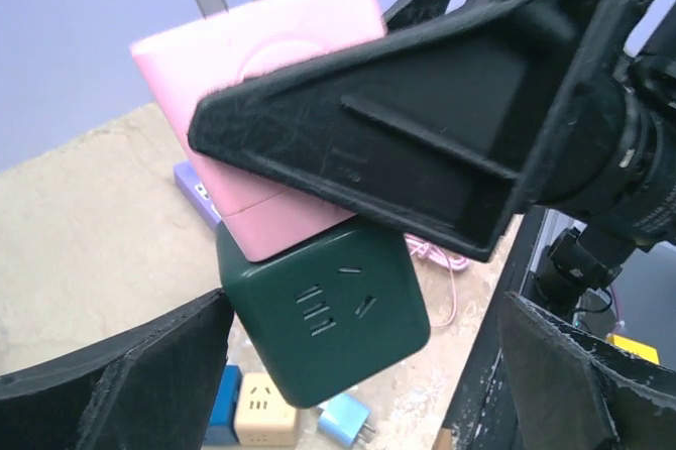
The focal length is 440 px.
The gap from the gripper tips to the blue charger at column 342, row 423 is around 35.2 cm.
